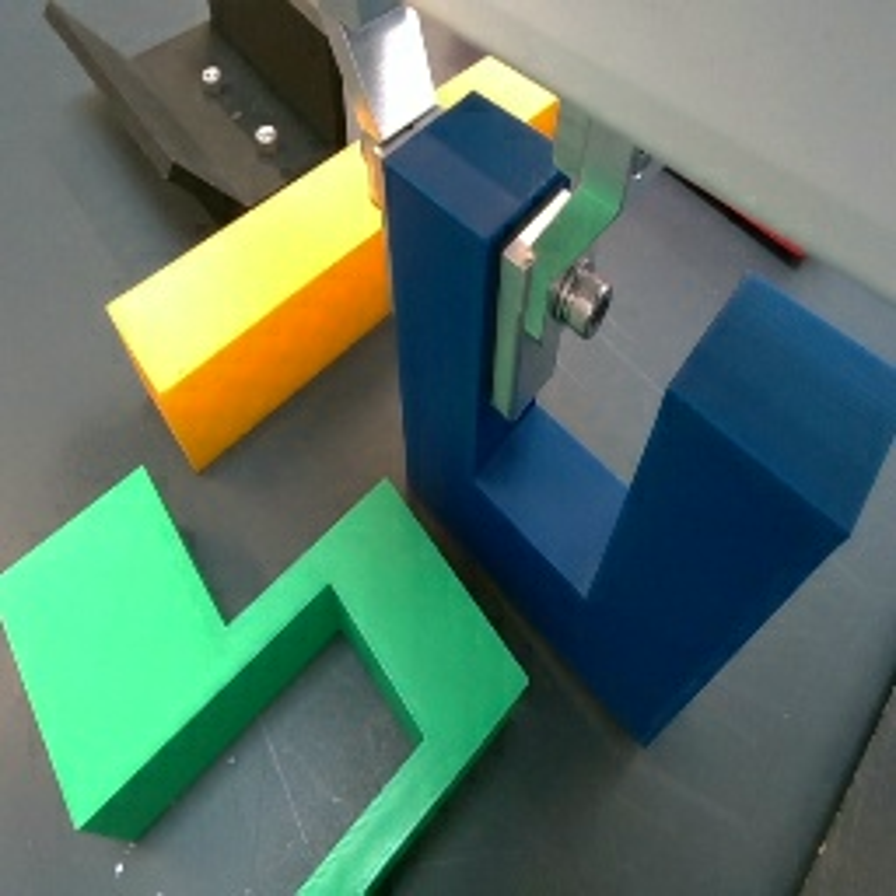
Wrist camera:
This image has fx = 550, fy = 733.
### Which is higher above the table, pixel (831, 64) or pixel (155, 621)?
Pixel (831, 64)

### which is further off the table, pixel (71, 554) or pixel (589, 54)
Pixel (589, 54)

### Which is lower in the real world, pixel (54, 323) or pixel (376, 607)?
Pixel (54, 323)

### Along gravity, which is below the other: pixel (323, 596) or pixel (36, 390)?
Pixel (36, 390)

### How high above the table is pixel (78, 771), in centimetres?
Around 3.0 cm

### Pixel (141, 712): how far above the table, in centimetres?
Around 3.0 cm

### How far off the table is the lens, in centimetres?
Around 17.4 cm

